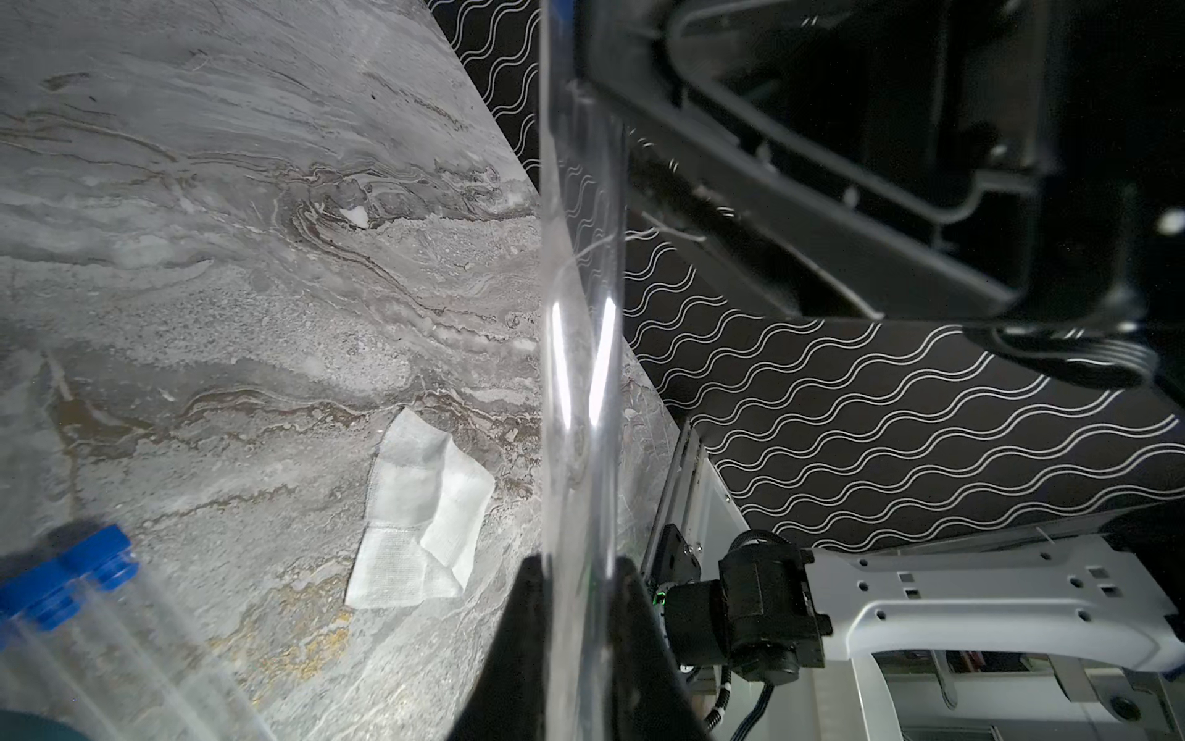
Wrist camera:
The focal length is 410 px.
Q: If the blue cap located at <100, 559> were pushed straight toward the white tissue, which way would it move from the camera's view, left or right?
A. right
B. left
A: A.
Q: If depth is the z coordinate along the optical axis, pointing away from the lens, is the depth of the white tissue higher than that of the blue cap located at <100, 559>?
A. yes
B. no
A: A.
Q: Put a dot at the midpoint of the white tissue and the blue cap located at <100, 559>: is the white tissue to the dot's right or left?
A. right
B. left
A: A.
